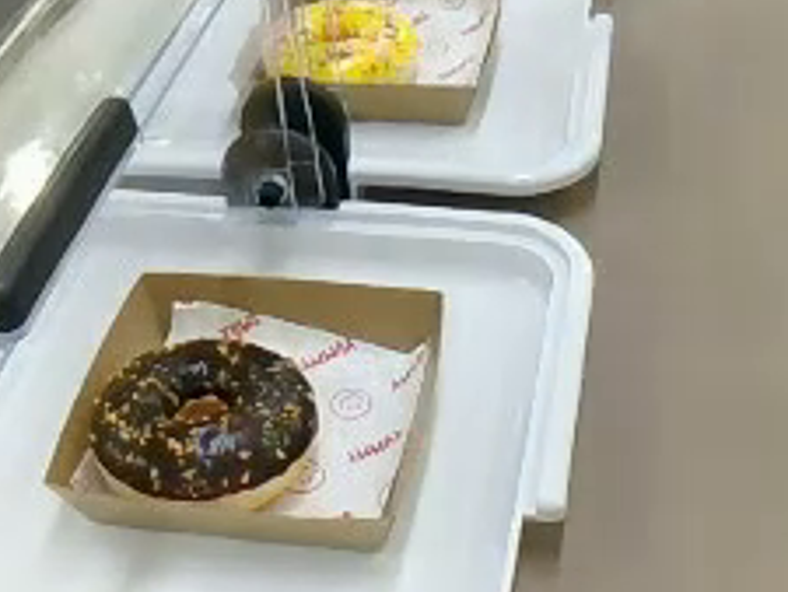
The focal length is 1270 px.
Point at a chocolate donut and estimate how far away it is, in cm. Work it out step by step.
Pixel: (201, 422)
Edge pixels: (92, 415), (316, 428)
Apparent span = sqrt((316 - 92)**2 + (428 - 415)**2) = 224 px
Actual span ~ 9.3 cm
Distance = focal length * actual span / apparent span = 1270 * 9.3 / 224 = 52.7 cm
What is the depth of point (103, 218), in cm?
62.6
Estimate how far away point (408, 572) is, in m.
0.482
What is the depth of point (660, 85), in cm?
73.3
